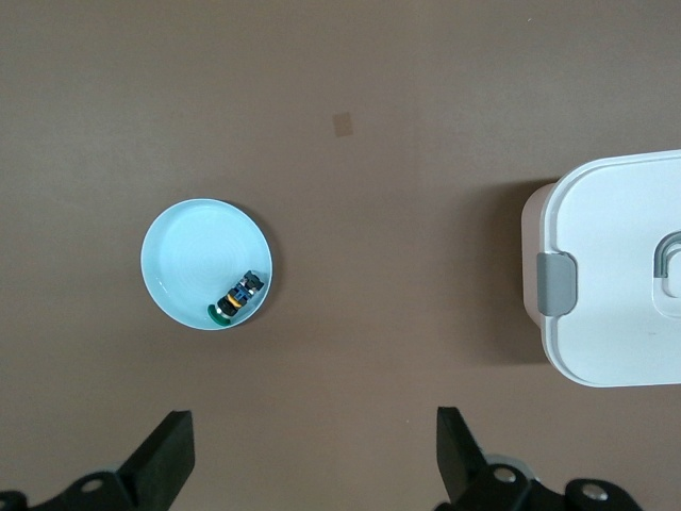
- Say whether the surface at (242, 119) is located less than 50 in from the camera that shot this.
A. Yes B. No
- A
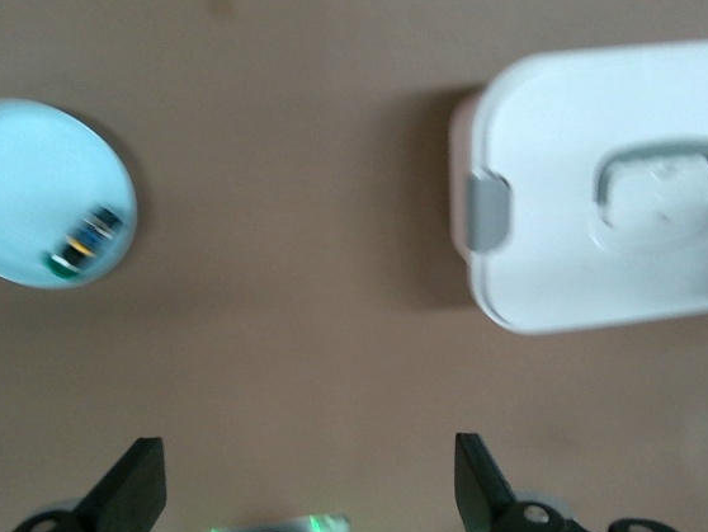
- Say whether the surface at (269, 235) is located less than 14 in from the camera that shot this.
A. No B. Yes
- A
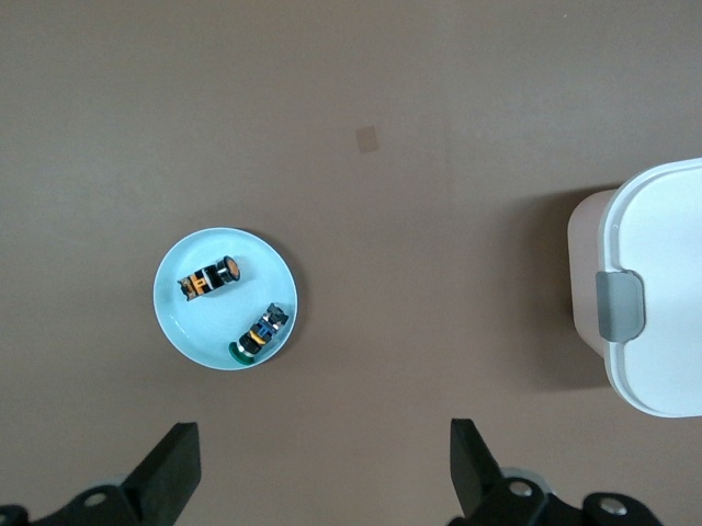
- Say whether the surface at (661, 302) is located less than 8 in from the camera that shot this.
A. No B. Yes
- A
